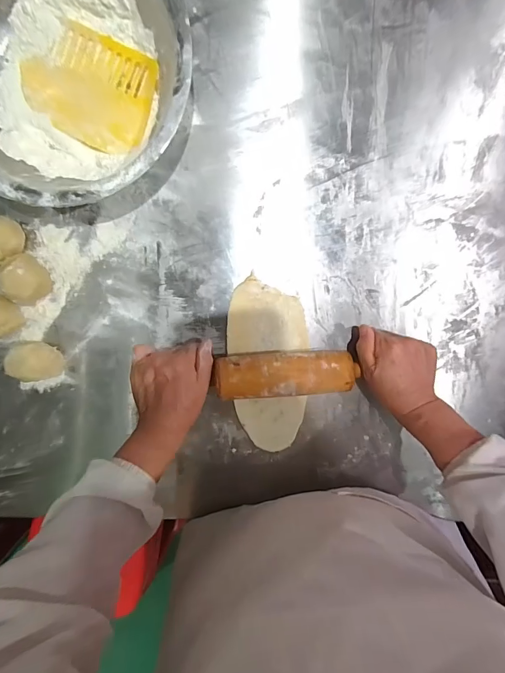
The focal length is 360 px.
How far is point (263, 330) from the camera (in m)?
0.482
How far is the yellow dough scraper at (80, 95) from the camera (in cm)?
42.1
